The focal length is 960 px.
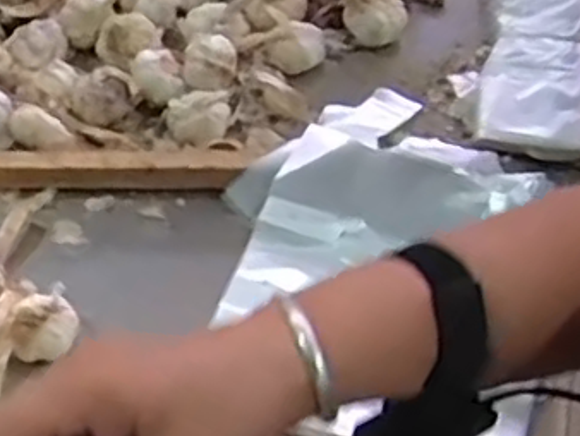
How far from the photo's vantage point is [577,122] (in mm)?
766

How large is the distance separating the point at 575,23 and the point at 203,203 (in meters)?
0.355

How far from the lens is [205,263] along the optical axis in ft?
2.541

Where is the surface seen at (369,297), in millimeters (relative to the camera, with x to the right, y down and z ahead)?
(32, 32, 388)

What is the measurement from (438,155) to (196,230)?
201 mm

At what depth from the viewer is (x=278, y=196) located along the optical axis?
0.751 m

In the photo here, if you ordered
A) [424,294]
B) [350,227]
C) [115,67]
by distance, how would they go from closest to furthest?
[424,294], [350,227], [115,67]

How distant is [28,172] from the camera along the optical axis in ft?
2.561

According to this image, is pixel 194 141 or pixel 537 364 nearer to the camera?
pixel 537 364

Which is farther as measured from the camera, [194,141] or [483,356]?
[194,141]

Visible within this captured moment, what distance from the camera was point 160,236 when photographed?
2.520ft

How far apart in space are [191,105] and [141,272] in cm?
14.5

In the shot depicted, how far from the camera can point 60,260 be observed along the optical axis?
29.86 inches

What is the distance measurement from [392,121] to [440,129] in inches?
1.74

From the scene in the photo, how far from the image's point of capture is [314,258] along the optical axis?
2.400ft

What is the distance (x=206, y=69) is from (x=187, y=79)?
0.90 inches

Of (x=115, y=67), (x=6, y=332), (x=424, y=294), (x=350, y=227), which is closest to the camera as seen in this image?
(x=424, y=294)

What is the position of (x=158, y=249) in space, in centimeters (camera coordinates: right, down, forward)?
(-10.6, 2.6, 77.0)

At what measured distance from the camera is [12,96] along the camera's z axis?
823 mm

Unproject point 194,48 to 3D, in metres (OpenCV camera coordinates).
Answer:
(-0.081, -0.144, 0.816)

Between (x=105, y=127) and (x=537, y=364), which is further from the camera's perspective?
(x=105, y=127)

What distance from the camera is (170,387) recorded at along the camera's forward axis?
1.120 feet

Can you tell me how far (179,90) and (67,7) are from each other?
14.0 cm
